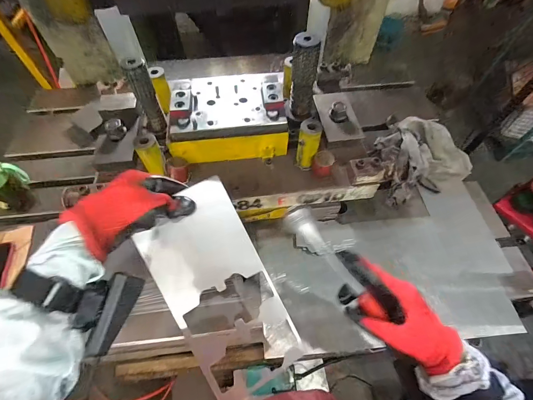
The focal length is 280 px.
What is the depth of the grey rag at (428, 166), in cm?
72.0
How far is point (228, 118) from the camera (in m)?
0.54
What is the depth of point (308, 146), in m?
0.52
